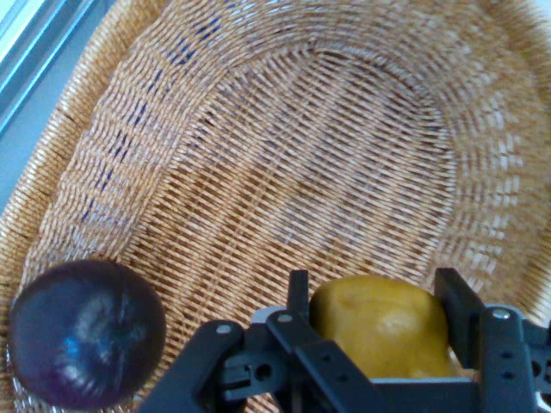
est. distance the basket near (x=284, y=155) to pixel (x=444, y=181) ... 9.9 centimeters
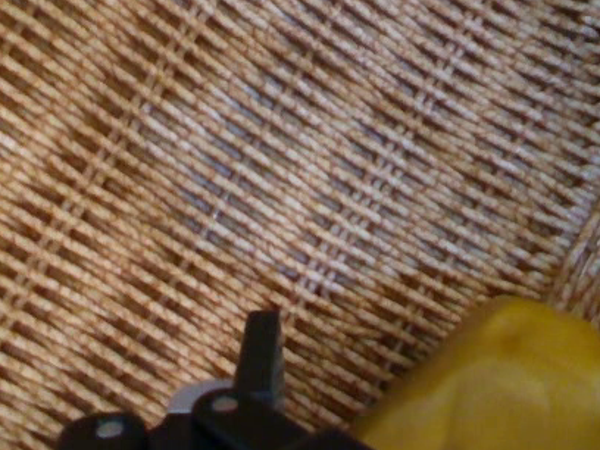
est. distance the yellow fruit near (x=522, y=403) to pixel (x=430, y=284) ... 5.5 centimeters
